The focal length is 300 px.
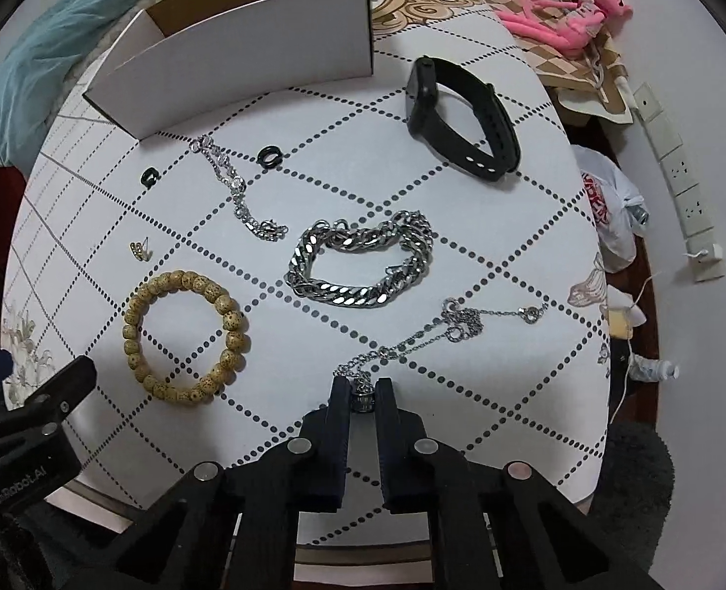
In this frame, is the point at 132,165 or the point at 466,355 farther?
the point at 132,165

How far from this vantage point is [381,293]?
0.132 m

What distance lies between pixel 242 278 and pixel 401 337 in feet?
0.264

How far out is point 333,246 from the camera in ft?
0.451

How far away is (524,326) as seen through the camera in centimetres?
12.9

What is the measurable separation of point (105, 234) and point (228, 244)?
0.370 feet

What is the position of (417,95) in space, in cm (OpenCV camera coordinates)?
(2.5, -9.4, 11.9)

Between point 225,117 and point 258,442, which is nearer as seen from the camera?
point 258,442

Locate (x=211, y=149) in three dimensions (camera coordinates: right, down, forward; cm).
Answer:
(-9.2, -9.0, 15.5)

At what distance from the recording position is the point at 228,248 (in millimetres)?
144

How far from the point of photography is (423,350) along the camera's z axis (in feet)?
0.428

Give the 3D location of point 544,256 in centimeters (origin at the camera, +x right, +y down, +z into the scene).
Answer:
(9.1, -2.0, 13.3)

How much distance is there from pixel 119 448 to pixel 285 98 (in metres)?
0.248

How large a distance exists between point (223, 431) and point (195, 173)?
0.147 meters

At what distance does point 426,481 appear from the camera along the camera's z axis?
0.220 feet

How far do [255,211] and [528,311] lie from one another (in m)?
0.144

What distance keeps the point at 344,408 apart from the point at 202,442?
91 millimetres

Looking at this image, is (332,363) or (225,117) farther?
(225,117)

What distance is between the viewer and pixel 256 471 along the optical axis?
6.4 centimetres

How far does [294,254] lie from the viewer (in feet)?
0.449

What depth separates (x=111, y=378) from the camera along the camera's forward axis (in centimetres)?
13.7
